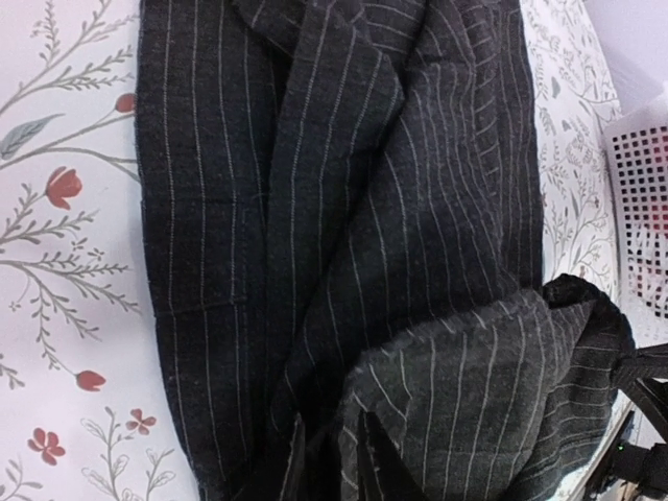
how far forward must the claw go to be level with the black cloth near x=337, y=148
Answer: I'd say 8.0 cm.
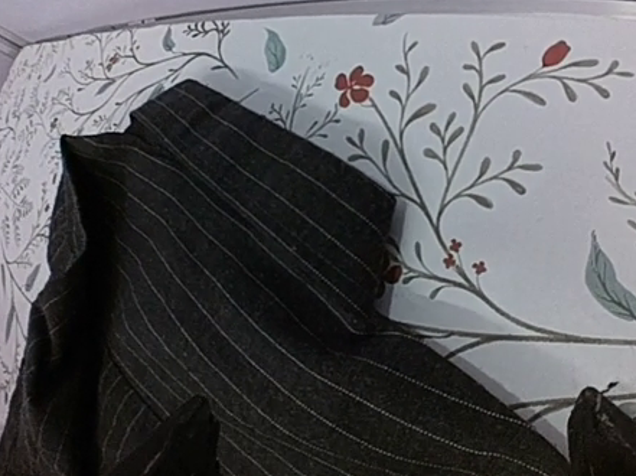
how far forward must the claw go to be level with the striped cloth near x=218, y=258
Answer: I'd say 8.3 cm.
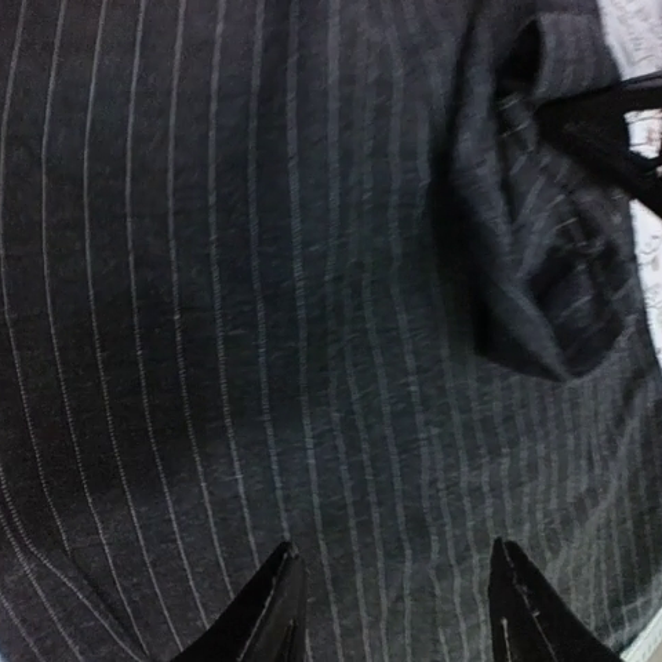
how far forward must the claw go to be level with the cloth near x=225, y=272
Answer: I'd say 5.8 cm.
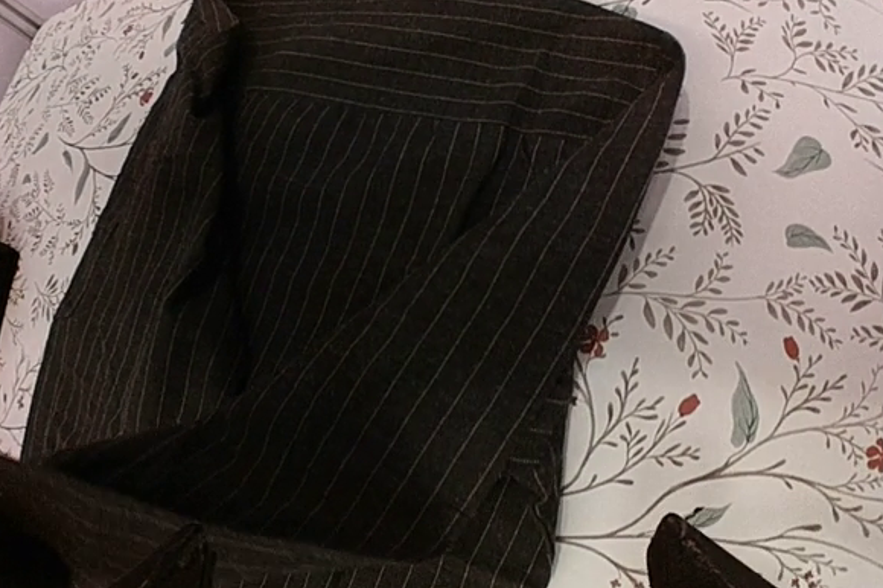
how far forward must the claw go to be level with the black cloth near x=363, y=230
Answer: I'd say 17.2 cm.
